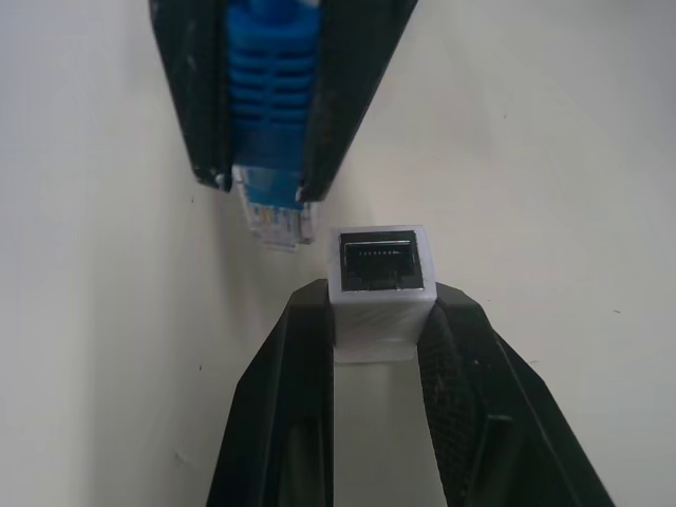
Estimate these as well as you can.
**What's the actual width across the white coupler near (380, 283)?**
2.0 centimetres

